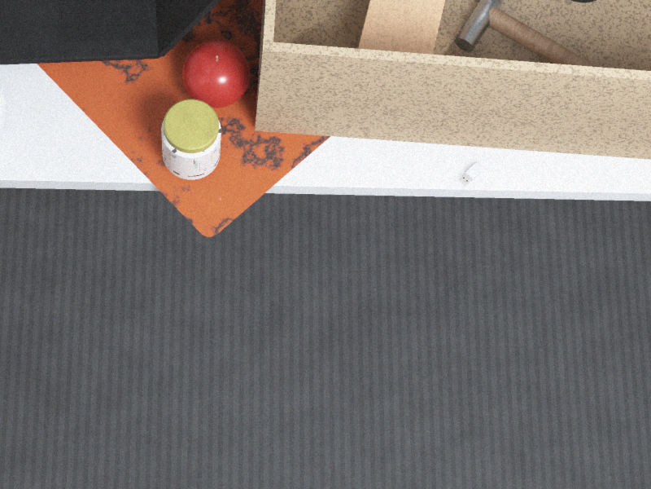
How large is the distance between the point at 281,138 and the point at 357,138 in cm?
9.5

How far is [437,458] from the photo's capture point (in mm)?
2403

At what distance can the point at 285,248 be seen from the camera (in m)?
2.497

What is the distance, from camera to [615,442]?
2.436 metres

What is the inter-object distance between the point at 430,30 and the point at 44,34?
1.562 ft

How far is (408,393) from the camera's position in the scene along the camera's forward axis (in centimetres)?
243.4

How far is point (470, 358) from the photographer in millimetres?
2462

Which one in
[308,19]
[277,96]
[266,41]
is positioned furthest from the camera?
[308,19]

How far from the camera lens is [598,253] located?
254.0 centimetres

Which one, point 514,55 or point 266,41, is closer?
point 266,41

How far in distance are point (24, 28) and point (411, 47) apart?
0.479m

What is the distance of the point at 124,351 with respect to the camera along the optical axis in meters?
2.417

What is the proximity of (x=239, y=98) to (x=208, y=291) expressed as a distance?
26.54 inches

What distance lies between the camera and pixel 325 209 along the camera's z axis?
252.6 centimetres

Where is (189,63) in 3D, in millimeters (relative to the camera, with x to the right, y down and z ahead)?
(-164, -217, 1821)

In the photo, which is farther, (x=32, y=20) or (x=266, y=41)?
(x=32, y=20)

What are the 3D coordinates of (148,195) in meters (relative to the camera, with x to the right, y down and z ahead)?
(-0.293, -0.082, 2.508)

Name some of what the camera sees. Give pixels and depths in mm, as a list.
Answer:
- jar [190, 139]: 1753 mm
